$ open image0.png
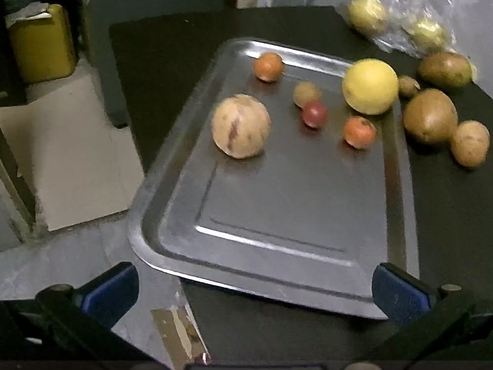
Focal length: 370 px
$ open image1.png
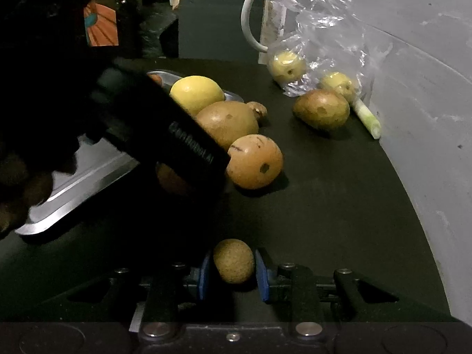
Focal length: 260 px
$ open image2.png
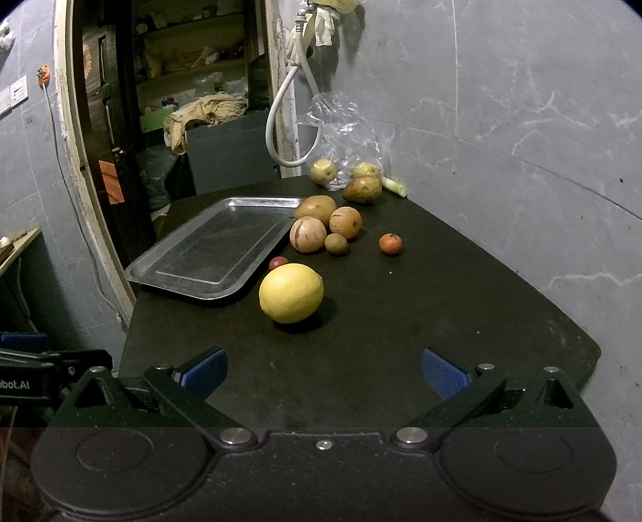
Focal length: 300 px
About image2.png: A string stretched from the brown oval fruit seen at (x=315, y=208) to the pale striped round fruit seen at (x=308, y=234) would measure 6.0 centimetres.
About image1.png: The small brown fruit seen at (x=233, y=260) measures 2.2 centimetres across.
